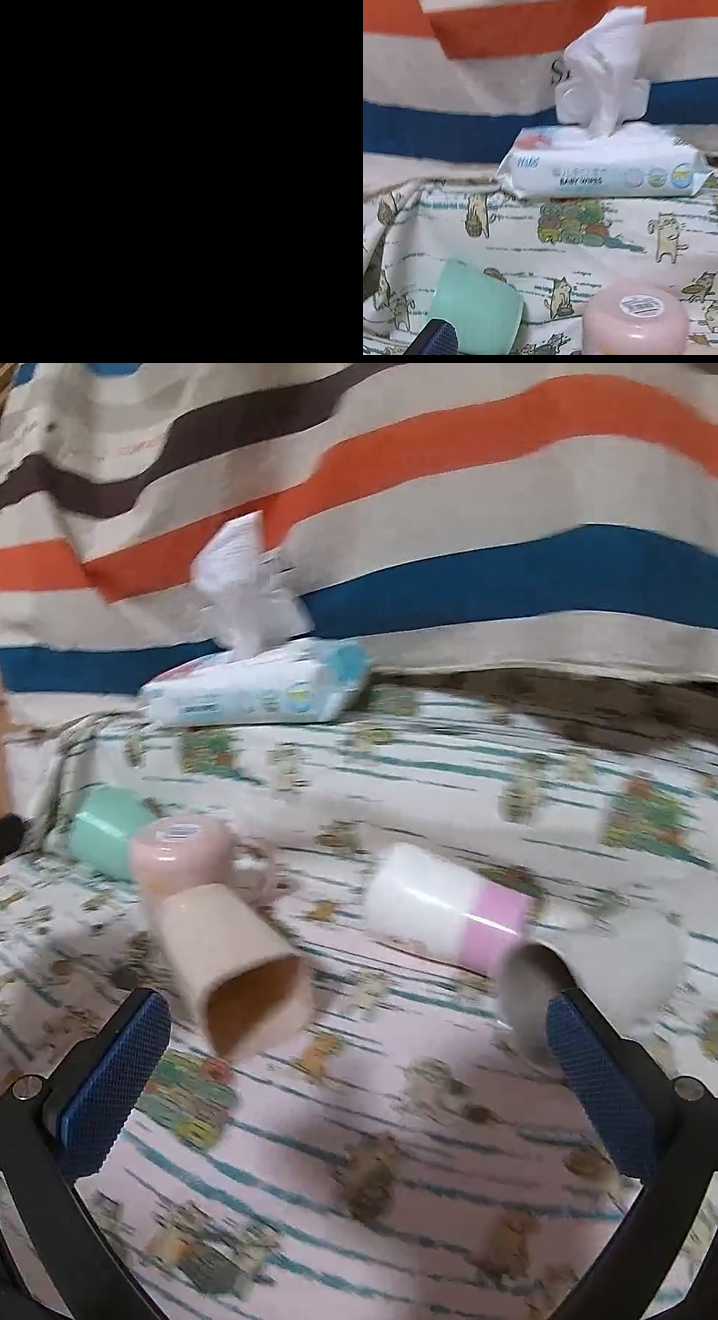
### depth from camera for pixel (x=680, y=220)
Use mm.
Looks like 320 mm.

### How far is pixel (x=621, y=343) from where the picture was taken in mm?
Estimated at 202 mm.

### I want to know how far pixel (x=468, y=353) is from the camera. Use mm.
Its depth is about 303 mm.

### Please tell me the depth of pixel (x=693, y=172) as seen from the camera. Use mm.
Around 317 mm.

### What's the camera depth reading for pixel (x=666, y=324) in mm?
The camera is 207 mm from pixel (x=666, y=324).

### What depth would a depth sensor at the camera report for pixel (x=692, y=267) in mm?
I'd estimate 317 mm.

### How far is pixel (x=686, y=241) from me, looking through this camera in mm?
About 316 mm from the camera.

